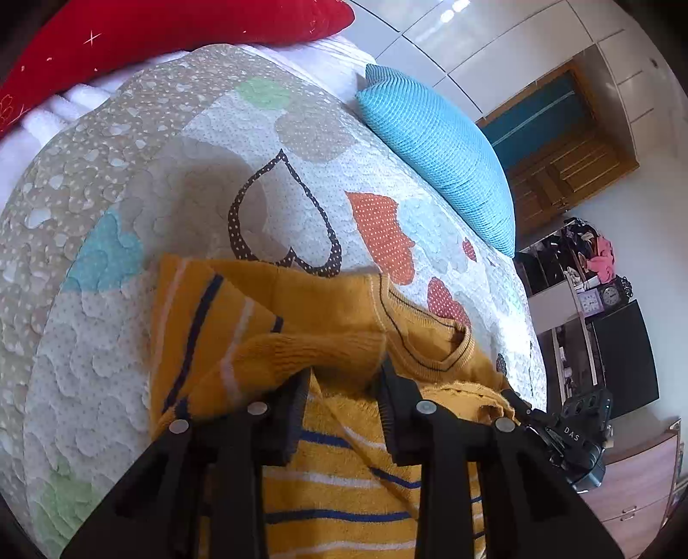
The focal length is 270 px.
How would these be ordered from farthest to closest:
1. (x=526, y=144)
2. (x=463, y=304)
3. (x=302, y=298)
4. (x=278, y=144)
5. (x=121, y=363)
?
(x=526, y=144) > (x=463, y=304) > (x=278, y=144) > (x=302, y=298) > (x=121, y=363)

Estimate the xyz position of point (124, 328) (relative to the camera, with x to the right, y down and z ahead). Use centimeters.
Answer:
(-11.5, 2.2, 10.5)

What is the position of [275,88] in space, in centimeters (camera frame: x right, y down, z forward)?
(-8.3, -25.1, 25.8)

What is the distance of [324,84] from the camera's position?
370mm

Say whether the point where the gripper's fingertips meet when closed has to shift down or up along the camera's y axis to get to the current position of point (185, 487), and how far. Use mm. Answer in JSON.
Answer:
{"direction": "down", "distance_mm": 17}

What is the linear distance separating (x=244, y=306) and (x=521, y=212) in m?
2.857

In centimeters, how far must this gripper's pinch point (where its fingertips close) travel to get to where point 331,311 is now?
6.0

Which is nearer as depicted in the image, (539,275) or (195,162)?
(195,162)

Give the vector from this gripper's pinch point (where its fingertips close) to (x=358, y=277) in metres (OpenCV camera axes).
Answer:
(0.014, -0.043, 0.085)

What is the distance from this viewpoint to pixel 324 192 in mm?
251

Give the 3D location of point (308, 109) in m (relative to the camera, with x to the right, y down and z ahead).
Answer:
(-0.042, -0.224, 0.280)

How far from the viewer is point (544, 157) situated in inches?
79.46

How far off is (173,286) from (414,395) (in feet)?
0.388

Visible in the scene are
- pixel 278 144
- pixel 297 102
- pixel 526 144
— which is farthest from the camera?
pixel 526 144

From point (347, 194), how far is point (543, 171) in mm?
2987

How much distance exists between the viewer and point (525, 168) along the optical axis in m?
2.238

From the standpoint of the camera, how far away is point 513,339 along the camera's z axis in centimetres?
41.4

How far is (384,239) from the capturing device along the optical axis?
0.281 m

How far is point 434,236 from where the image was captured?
35.2cm

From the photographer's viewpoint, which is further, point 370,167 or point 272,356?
point 370,167

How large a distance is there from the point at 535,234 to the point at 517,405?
2439 millimetres

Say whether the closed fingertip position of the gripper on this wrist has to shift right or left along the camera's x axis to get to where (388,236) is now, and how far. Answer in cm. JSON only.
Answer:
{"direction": "right", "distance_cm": 5.2}

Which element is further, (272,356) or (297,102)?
(297,102)

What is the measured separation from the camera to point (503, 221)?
0.432m

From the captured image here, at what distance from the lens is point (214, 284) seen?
0.119m

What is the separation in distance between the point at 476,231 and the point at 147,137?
20.87 inches

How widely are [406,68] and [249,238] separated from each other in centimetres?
184.3
